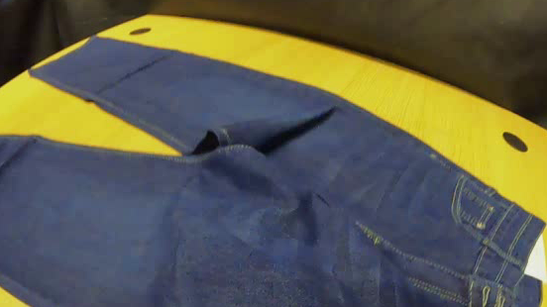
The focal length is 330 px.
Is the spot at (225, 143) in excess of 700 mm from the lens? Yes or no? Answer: No.
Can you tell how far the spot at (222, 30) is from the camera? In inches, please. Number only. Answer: 27.9
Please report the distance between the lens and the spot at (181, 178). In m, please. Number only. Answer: 0.296
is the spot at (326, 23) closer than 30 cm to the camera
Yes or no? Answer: No.
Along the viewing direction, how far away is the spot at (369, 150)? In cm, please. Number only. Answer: 36.3
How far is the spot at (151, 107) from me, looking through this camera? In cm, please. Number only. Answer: 41.6
